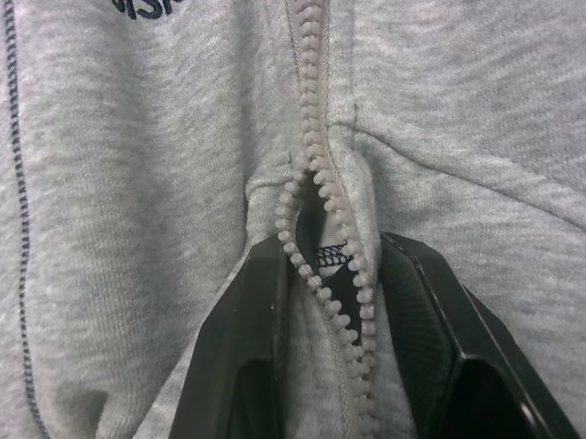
* **camera-to-spot at pixel (35, 424) distance (millimetres):** 84
* **the spot at pixel (330, 160) depth estimate (millimetres):** 90
* **camera-to-spot at pixel (330, 14) distance (millimetres):** 102
* **camera depth of the spot at pixel (346, 100) (millimetres):** 97
